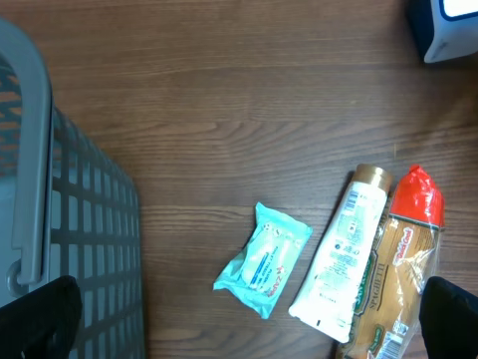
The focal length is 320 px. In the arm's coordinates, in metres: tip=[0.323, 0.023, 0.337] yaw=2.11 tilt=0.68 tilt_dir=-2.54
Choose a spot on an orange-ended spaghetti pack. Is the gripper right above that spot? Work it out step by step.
Orange-ended spaghetti pack: at (404, 254)
Where the gripper would land: (255, 264)
Error right in the picture ≈ 0.175 m
Error up in the picture ≈ 0.013 m
Picture right, in the arm's axes = (cos(yaw), sin(yaw)) = (cos(2.11), sin(2.11)) = (-0.513, 0.858)
Picture up, in the arm's axes = (-sin(yaw), cos(yaw)) = (-0.858, -0.513)
Move = error right · picture right + error up · picture up = 0.175 · (-0.513, 0.858) + 0.013 · (-0.858, -0.513) = (-0.101, 0.143) m
New position = tip + move = (0.323, 0.023) + (-0.101, 0.143) = (0.222, 0.166) m
Length of the move = √((-0.101)² + 0.143²) = 0.175 m
Lined up (within 0.02 m)? 0.175 ≥ 0.02, so no
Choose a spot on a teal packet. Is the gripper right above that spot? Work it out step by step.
Teal packet: at (254, 275)
Where the gripper would land: (255, 264)
Error right in the picture ≈ -0.001 m
Error up in the picture ≈ -0.013 m
Picture right, in the arm's axes = (cos(yaw), sin(yaw)) = (cos(2.11), sin(2.11)) = (-0.513, 0.858)
Picture up, in the arm's axes = (-sin(yaw), cos(yaw)) = (-0.858, -0.513)
Move = error right · picture right + error up · picture up = -0.001 · (-0.513, 0.858) + (-0.013) · (-0.858, -0.513) = (0.012, 0.006) m
New position = tip + move = (0.323, 0.023) + (0.012, 0.006) = (0.335, 0.029) m
Length of the move = √(0.012² + 0.006²) = 0.013 m
Lined up (within 0.02 m)? 0.013 < 0.02, so yes
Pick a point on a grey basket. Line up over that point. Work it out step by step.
Grey basket: at (32, 197)
Where the gripper would land: (255, 264)
Error right in the picture ≈ -0.117 m
Error up in the picture ≈ 0.040 m
Picture right, in the arm's axes = (cos(yaw), sin(yaw)) = (cos(2.11), sin(2.11)) = (-0.513, 0.858)
Picture up, in the arm's axes = (-sin(yaw), cos(yaw)) = (-0.858, -0.513)
Move = error right · picture right + error up · picture up = -0.117 · (-0.513, 0.858) + 0.040 · (-0.858, -0.513) = (0.026, -0.121) m
New position = tip + move = (0.323, 0.023) + (0.026, -0.121) = (0.349, -0.098) m
Length of the move = √(0.026² + (-0.121)²) = 0.124 m
Lined up before moving (within 0.02 m)? 0.124 ≥ 0.02, so no
